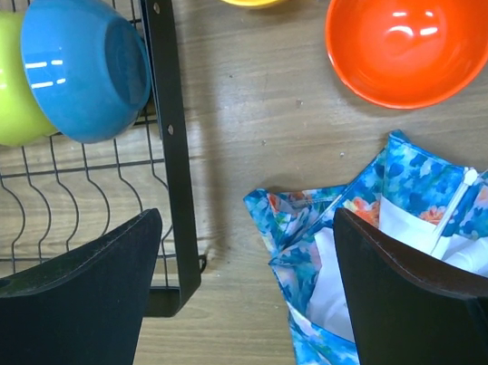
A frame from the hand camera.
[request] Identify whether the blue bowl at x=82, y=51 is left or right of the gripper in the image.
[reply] left
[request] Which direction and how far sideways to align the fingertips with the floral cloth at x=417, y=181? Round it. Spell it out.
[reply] right twelve centimetres
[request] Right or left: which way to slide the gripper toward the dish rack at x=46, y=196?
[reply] left
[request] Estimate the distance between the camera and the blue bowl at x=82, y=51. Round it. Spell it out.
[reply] twenty-four centimetres
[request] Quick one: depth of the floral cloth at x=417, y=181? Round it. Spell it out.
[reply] twenty-six centimetres
